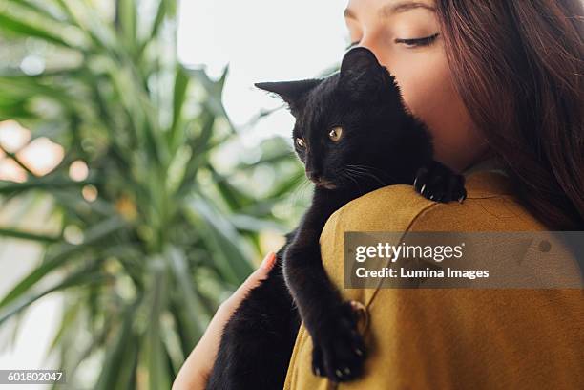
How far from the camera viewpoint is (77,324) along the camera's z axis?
4.76 feet

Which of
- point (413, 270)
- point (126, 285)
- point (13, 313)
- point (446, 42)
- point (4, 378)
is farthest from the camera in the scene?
point (126, 285)

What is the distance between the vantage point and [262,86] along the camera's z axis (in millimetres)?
799

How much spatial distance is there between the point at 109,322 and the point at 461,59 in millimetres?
1069

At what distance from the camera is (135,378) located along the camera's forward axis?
1199 millimetres

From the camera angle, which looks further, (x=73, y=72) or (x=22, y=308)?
(x=73, y=72)

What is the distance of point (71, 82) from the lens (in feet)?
4.89

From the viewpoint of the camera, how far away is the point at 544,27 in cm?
58

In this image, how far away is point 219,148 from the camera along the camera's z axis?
4.68ft

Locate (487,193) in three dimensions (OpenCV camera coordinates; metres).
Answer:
(0.19, 0.00, 0.53)

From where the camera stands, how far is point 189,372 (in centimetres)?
73

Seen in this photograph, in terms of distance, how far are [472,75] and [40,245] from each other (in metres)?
1.17

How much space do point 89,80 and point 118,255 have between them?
475 millimetres

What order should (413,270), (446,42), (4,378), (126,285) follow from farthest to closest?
(126,285), (4,378), (446,42), (413,270)

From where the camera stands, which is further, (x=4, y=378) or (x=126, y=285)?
(x=126, y=285)

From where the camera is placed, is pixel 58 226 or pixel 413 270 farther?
pixel 58 226

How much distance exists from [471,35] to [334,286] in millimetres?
303

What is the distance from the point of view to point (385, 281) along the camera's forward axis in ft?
1.36

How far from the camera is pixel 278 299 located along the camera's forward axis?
0.66 metres

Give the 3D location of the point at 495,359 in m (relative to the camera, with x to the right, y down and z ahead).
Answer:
(0.15, 0.12, 0.41)

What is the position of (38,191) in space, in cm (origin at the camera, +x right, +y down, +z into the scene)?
(-60, -1, 131)

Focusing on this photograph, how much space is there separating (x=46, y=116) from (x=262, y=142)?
627 millimetres

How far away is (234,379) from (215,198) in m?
0.98
